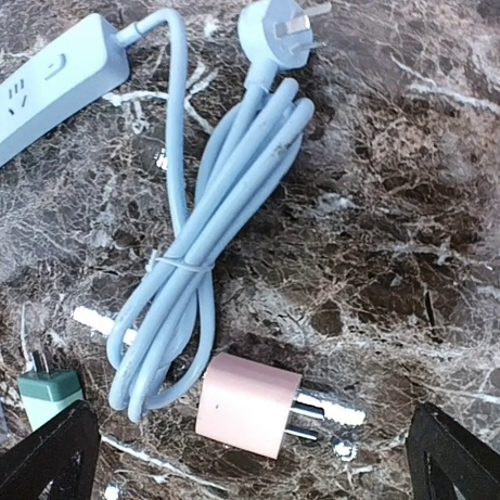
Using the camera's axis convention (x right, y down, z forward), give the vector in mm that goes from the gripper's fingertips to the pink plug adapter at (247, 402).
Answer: -3, 20, 61
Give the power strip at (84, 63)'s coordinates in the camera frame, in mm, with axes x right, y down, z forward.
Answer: -94, -99, 176
